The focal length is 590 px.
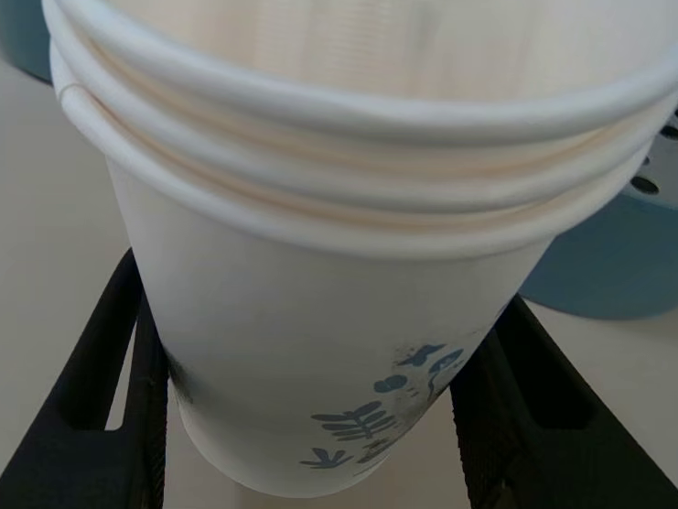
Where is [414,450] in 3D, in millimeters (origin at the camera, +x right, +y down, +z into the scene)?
(21, 56, 173)

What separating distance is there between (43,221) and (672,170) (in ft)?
0.673

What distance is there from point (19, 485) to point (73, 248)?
13.5 centimetres

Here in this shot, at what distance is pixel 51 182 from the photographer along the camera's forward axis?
21.1cm

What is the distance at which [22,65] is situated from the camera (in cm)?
24.2

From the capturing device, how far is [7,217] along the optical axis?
196mm

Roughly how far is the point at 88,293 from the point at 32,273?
2.0cm

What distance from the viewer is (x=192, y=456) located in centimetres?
15.7

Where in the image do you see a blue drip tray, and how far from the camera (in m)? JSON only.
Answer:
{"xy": [673, 223], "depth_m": 0.190}

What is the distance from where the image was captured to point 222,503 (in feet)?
0.494

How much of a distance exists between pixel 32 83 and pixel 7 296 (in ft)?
0.370

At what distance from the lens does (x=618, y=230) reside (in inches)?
7.48

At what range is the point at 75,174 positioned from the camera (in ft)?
0.708

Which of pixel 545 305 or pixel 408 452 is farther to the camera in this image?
pixel 545 305

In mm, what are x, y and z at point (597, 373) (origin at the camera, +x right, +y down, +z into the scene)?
(82, 38, 204)

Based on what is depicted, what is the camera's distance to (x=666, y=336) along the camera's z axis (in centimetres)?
22.0

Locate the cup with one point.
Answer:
(306, 334)
